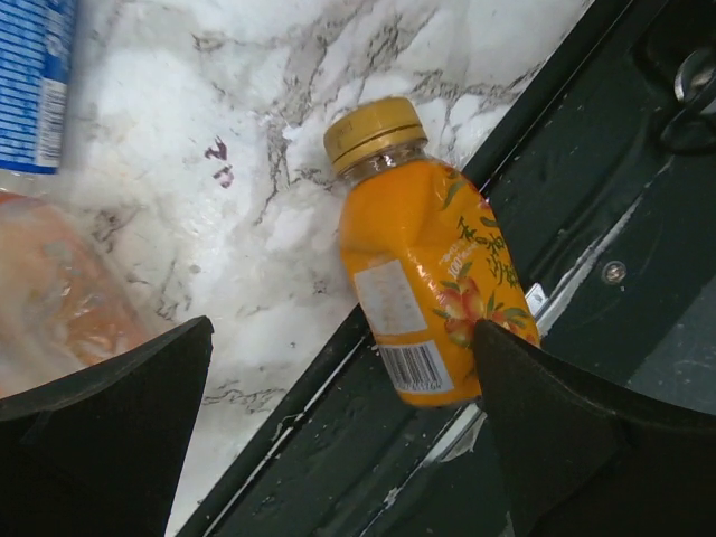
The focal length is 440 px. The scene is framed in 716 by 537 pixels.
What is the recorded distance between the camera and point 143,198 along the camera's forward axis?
195 mm

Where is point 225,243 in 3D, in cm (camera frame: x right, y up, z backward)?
(-6.3, 1.4, -20.1)

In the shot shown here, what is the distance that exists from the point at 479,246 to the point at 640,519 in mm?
105

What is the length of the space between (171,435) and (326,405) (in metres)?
0.11

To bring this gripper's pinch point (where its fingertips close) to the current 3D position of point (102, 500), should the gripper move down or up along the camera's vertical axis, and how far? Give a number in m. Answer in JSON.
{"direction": "down", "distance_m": 0.026}

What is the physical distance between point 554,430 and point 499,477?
164 millimetres

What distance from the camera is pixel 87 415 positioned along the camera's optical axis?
0.08 meters

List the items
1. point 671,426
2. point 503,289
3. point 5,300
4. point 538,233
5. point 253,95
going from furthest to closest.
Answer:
point 538,233 > point 253,95 > point 503,289 > point 5,300 > point 671,426

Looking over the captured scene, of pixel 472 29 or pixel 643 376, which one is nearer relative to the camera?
pixel 472 29

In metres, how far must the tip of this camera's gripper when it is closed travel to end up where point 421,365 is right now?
0.03

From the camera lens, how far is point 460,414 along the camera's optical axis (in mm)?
224

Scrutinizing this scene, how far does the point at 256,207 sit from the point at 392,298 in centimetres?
8.3

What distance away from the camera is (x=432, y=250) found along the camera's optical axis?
0.15 m

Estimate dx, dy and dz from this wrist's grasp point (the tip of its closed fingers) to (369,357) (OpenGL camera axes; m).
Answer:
(0.011, -0.022, -0.068)

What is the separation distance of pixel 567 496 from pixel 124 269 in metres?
0.19

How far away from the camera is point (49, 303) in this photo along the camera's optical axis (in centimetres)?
14.4

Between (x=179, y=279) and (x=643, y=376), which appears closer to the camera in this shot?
(x=179, y=279)

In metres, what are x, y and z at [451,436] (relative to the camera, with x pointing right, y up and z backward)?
(0.046, -0.084, -0.225)

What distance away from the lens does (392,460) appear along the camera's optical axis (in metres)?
0.23

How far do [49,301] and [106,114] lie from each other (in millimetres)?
90

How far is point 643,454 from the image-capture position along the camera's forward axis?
6.1 cm

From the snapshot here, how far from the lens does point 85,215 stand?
194 mm

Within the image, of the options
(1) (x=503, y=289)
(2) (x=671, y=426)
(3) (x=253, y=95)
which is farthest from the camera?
(3) (x=253, y=95)

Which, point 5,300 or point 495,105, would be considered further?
point 495,105

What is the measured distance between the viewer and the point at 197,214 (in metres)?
0.20

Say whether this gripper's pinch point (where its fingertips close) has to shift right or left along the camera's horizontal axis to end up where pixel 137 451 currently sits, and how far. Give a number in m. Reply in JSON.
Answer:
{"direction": "left", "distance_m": 0.045}

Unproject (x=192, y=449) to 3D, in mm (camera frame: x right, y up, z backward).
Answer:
(-83, -86, -215)
